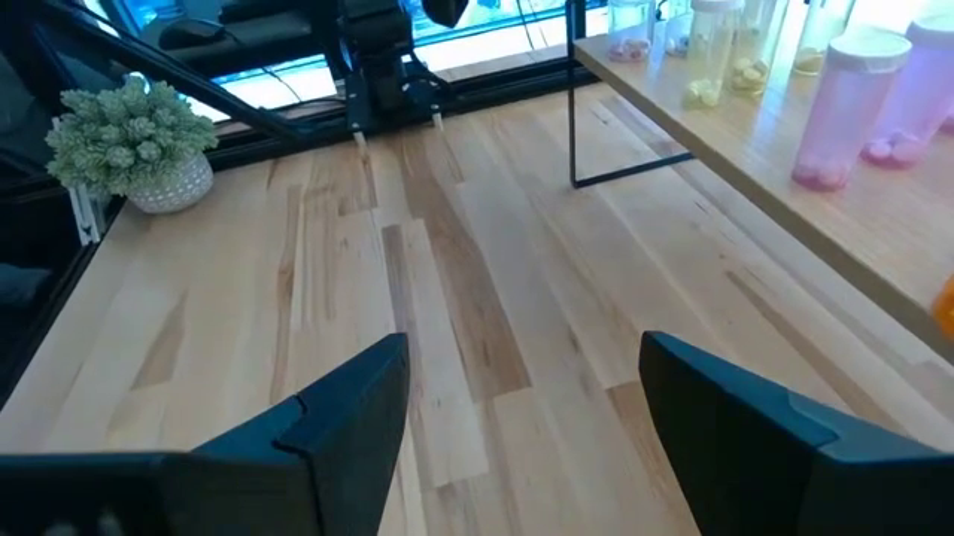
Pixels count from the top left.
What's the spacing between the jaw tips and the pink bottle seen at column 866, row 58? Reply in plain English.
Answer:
0.183 metres away.
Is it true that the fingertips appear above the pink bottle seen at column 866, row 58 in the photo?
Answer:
No.
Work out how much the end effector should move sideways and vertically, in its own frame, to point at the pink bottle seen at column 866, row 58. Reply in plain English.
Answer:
It's 0.135 metres right and 0.067 metres up in the gripper's frame.
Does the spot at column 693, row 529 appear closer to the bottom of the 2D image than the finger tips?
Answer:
Yes.
